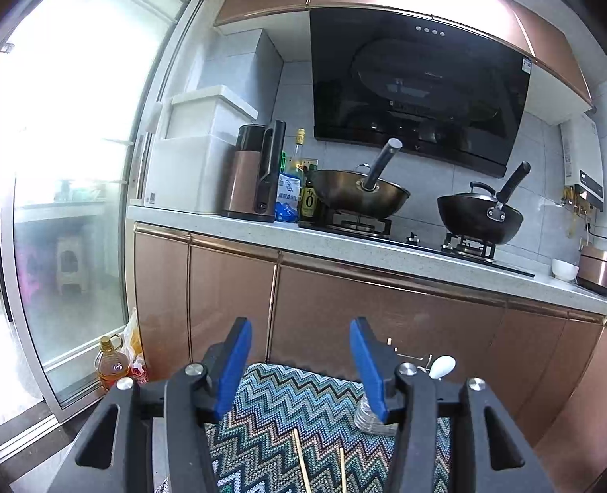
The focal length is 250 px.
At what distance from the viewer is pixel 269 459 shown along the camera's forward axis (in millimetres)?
282

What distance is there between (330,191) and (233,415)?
62.3cm

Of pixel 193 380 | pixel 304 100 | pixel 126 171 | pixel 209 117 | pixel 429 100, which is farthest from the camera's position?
pixel 304 100

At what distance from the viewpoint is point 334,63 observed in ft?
2.374

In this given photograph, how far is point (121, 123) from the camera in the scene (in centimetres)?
67.4

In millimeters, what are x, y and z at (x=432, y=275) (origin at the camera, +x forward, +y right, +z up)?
(453, 266, -57)

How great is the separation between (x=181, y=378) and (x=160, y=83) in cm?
117.3

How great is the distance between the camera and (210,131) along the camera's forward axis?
57.1cm

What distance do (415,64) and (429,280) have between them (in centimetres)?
72.0

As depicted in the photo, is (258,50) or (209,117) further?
(258,50)

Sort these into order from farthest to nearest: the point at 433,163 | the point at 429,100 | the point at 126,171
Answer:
1. the point at 433,163
2. the point at 126,171
3. the point at 429,100

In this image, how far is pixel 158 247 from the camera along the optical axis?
638 millimetres

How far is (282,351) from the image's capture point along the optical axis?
57.2cm

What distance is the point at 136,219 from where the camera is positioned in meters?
0.646

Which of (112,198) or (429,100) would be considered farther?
(112,198)

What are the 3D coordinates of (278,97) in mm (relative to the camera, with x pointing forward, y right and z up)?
(1069, -123, 756)

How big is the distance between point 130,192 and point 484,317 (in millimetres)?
1215

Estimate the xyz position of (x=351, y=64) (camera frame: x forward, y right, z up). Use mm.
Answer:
(709, 176, 675)

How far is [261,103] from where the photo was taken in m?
0.949

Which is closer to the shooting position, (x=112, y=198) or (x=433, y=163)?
(x=112, y=198)

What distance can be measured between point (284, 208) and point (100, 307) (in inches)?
35.05

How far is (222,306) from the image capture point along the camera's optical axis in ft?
1.969

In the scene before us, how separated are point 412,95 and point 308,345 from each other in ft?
2.696
